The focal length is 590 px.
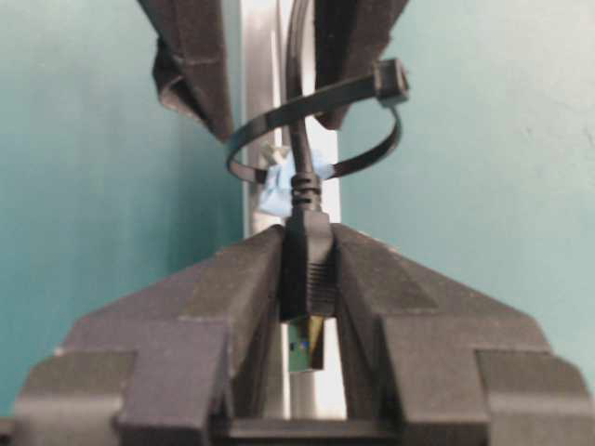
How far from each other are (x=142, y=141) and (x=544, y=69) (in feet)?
0.510

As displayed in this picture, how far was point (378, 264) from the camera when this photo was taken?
0.364 ft

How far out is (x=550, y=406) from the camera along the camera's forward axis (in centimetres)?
6.6

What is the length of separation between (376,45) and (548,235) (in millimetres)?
127

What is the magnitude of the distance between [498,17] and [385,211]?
0.092 meters

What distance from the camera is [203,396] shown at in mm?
67

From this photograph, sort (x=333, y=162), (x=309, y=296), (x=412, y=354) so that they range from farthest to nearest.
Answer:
(x=333, y=162) > (x=309, y=296) > (x=412, y=354)

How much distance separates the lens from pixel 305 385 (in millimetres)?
173

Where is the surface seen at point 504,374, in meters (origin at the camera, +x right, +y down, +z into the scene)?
(0.026, 0.018, 0.070)

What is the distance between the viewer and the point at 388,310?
8.3cm

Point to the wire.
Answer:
(307, 268)

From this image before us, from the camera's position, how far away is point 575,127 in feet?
0.742

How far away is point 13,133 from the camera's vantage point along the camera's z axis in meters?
0.203

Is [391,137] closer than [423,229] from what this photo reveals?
Yes

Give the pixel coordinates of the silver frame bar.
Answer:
(260, 55)

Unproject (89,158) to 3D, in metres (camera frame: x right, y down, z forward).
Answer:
(-0.068, -0.021, 0.204)

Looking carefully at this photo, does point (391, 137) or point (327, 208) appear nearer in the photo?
point (391, 137)

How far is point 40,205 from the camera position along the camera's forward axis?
0.655ft
